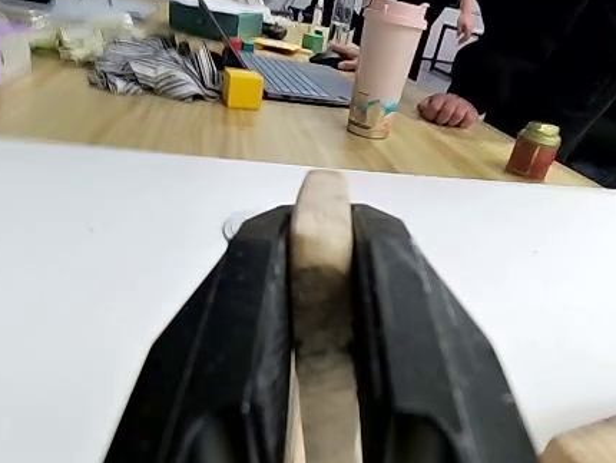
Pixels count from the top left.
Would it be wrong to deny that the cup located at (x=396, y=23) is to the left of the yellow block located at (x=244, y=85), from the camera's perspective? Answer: No.
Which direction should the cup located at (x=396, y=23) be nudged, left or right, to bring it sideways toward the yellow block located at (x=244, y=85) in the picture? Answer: Left.
